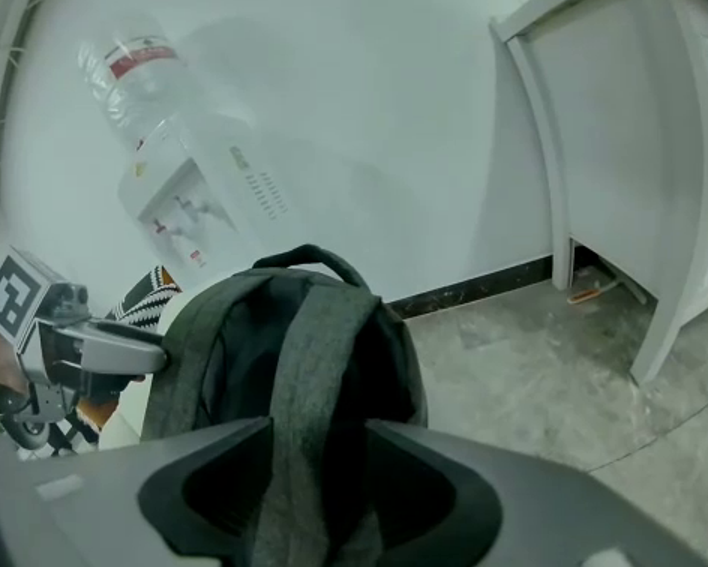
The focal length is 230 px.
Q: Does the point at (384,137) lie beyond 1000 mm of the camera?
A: no
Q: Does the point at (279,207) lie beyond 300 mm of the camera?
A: yes
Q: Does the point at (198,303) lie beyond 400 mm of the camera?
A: no
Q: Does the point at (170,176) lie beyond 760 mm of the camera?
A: no
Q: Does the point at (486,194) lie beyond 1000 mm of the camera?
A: no
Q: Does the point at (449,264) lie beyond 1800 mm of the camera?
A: no
